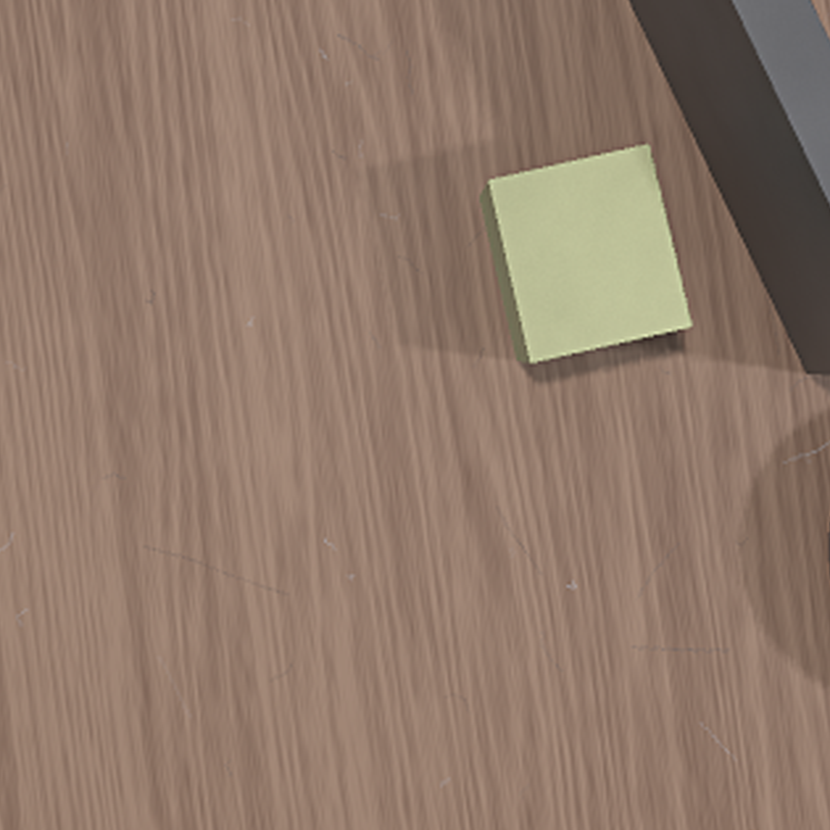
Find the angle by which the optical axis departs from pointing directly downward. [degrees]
~3°

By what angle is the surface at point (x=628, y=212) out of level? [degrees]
~0°

